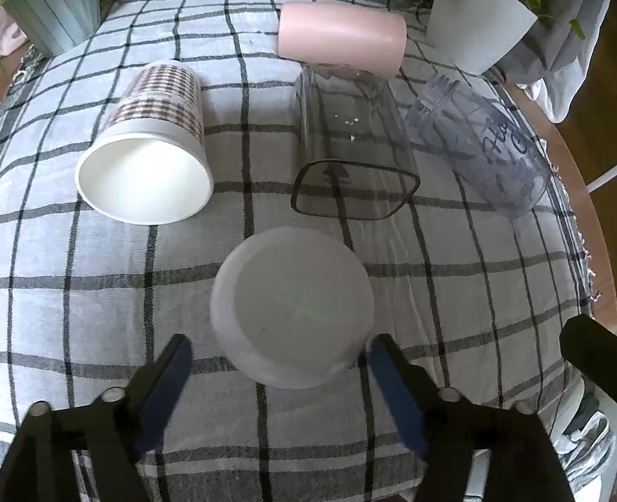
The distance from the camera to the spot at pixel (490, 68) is 0.347 m.
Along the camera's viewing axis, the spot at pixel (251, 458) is 0.123 m out.
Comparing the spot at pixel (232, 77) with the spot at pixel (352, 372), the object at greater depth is the spot at pixel (232, 77).
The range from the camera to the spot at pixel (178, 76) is 0.134 m.
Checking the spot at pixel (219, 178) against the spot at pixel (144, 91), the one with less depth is the spot at pixel (144, 91).
